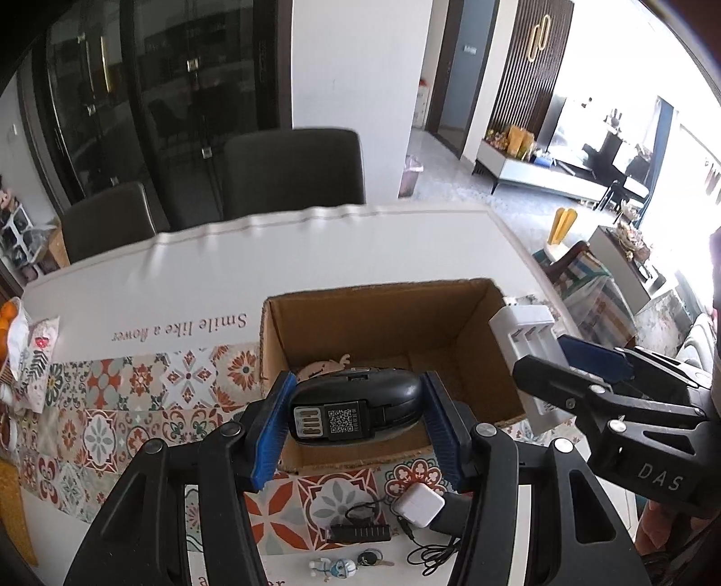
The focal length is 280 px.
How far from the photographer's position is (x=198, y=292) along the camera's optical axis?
420 mm

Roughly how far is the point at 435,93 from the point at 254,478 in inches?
150.10

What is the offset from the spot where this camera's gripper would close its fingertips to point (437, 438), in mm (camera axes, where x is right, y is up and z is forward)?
(29, -13, -42)

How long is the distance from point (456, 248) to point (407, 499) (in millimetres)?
457

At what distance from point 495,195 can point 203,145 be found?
7.573 ft

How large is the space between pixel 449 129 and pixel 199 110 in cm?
319.1

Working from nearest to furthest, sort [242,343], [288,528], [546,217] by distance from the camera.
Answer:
[288,528]
[242,343]
[546,217]

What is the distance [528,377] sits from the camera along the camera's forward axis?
0.112 meters

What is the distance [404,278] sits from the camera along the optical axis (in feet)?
1.537

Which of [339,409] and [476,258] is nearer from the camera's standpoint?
[339,409]

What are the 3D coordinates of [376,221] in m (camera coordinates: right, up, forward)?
(0.038, 0.176, 0.554)

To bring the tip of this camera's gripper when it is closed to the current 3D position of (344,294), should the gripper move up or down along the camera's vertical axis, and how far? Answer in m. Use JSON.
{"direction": "up", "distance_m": 0.046}

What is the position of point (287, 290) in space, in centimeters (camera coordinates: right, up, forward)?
(-11.3, 2.5, 43.5)

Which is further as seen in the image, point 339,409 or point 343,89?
point 343,89

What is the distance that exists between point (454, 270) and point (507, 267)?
0.437 ft

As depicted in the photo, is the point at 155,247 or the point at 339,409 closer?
the point at 339,409

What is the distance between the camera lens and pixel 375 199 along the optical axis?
1.559m

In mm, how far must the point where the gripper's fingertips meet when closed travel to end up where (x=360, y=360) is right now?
219

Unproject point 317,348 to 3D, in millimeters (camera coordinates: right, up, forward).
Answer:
(-45, -47, 306)

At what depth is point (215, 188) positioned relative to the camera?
4.369ft

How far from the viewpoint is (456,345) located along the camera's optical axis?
0.358 metres

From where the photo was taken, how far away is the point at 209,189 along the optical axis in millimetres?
1324

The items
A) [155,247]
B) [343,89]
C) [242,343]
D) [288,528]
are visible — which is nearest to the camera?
[288,528]

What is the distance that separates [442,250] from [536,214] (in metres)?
2.284

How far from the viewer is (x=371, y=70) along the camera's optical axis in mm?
915

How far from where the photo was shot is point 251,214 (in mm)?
679

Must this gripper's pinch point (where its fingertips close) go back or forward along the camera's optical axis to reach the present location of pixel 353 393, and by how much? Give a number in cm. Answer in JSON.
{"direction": "back", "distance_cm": 3.6}
